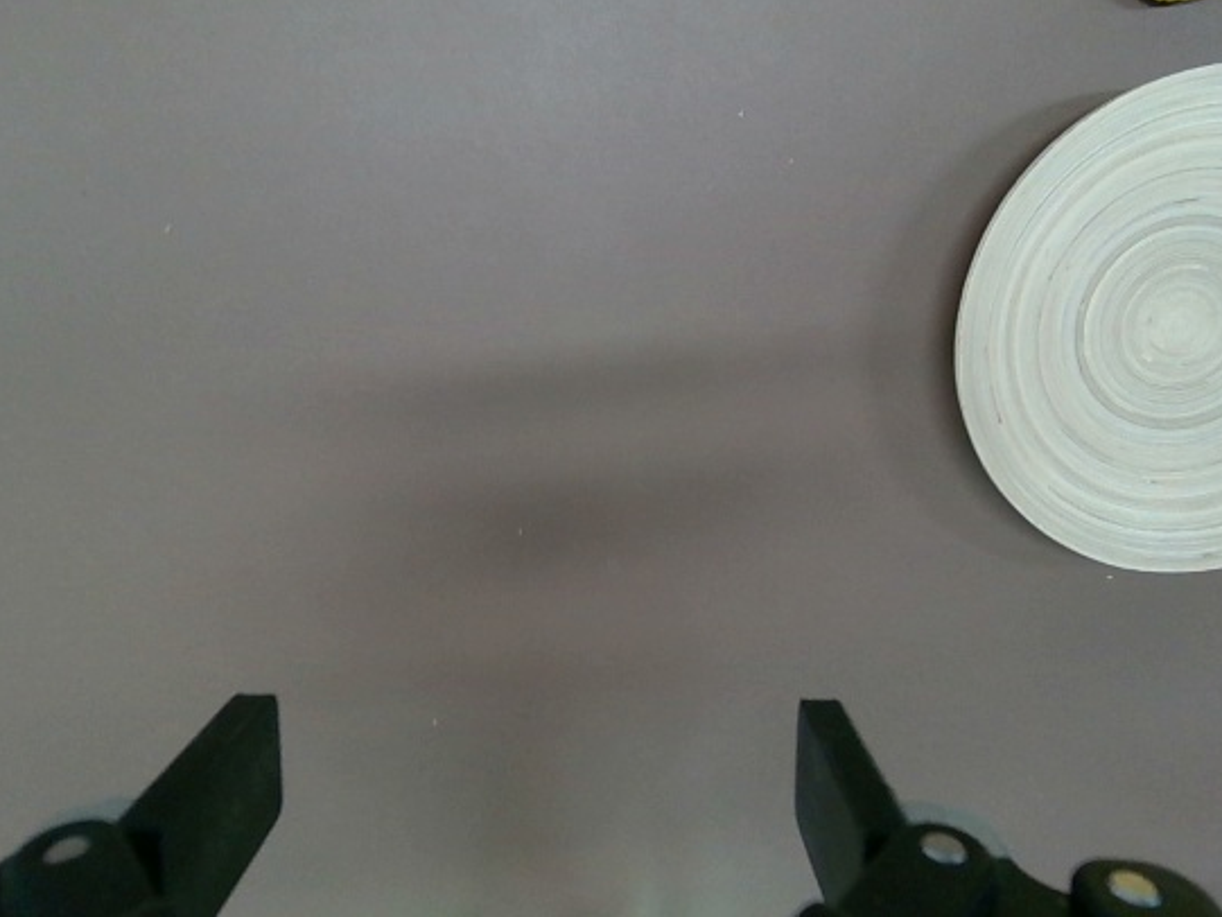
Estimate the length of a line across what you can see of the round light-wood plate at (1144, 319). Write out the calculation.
True span ≈ 28.5 cm
Edges: (1133, 91), (1133, 568)
Span in pixels = 568 - 91 = 477 px
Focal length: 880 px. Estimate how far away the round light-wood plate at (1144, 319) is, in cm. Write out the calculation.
Distance = focal length × true span / span in pixels = 880 × 28.5 / 477 = 52.6 cm
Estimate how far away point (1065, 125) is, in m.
0.509
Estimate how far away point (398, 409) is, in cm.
54.1
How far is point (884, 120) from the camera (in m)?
0.507
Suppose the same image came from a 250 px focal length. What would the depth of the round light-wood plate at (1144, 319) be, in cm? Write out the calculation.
Distance = focal length × true span / span in pixels = 250 × 28.5 / 477 = 14.9 cm
